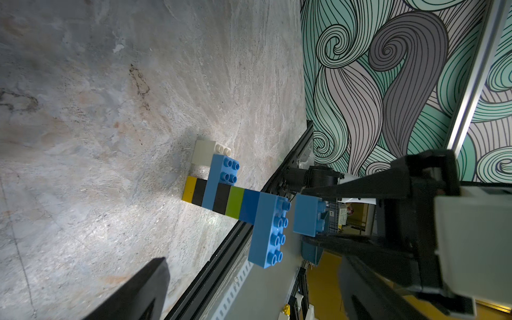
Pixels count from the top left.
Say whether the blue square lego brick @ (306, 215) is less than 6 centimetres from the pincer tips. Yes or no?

no

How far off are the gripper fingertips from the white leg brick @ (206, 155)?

17 centimetres

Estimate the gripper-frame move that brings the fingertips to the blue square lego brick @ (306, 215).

5 centimetres to the right / 2 centimetres down / 6 centimetres forward

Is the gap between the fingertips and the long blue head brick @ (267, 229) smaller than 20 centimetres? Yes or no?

yes

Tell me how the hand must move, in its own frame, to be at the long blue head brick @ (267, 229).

1 centimetre to the right / 4 centimetres down / 6 centimetres forward

